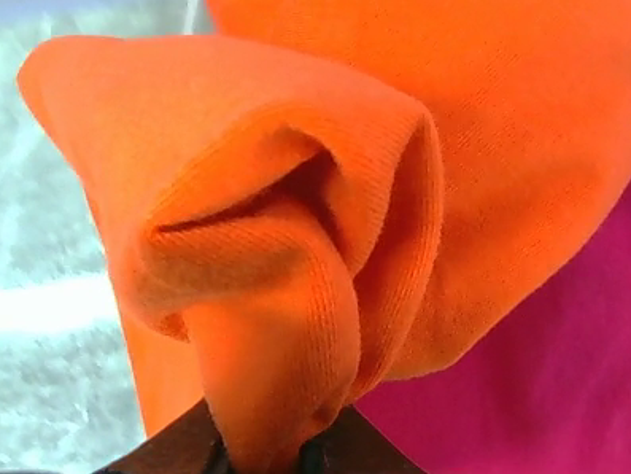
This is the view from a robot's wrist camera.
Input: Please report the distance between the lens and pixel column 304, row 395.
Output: 8.8 centimeters
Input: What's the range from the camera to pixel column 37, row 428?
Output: 29.3 centimeters
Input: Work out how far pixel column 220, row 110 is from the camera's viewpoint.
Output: 8.6 centimeters
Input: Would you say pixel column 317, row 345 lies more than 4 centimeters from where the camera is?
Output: yes
